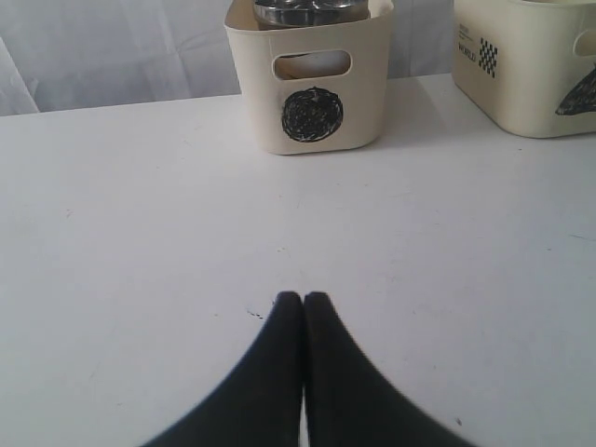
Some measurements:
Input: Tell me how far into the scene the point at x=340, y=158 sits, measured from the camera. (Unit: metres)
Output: 0.515 m
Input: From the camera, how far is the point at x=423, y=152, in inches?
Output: 20.1 in
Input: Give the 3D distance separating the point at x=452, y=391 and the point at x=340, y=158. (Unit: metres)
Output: 0.295 m
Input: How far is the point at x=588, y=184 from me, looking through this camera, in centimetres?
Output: 43.1 cm
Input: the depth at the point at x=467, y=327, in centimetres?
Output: 30.7 cm
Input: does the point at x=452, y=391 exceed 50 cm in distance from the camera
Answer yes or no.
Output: No
